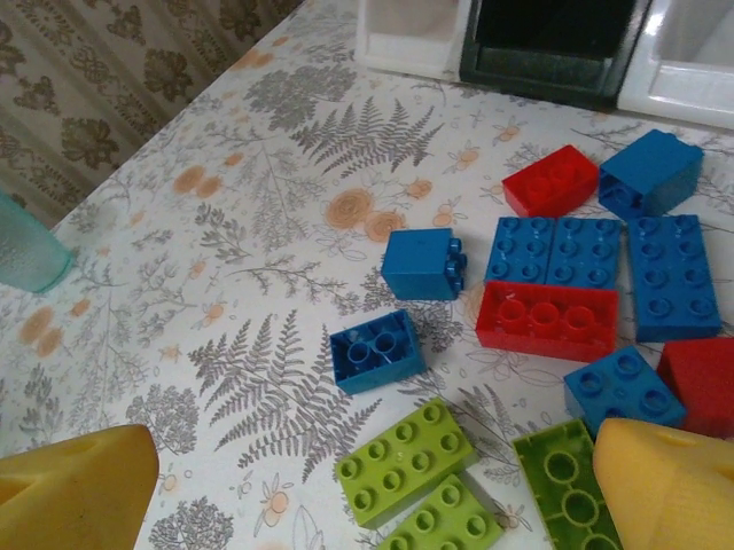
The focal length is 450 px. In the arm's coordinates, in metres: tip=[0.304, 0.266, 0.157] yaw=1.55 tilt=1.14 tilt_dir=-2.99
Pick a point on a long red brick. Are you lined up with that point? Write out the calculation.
Long red brick: at (547, 322)
Where the gripper would land, going straight down: (485, 532)
Gap right in the image ~ 0.048 m
Gap up in the image ~ 0.090 m
Image right, in the arm's axes = (cos(yaw), sin(yaw)) = (cos(1.55), sin(1.55)) = (0.021, 1.000)
Image up, in the arm's axes = (-sin(yaw), cos(yaw)) = (-1.000, 0.021)
Move = gap right * image right + gap up * image up = 0.048 * (0.021, 1.000) + 0.090 * (-1.000, 0.021) = (-0.089, 0.050) m
Goal = tip + move = (0.304, 0.266) + (-0.089, 0.050) = (0.215, 0.316) m
Distance to move = sqrt((-0.089)**2 + 0.050**2) = 0.102 m
Lined up (within 0.02 m)? 0.102 >= 0.02, so no
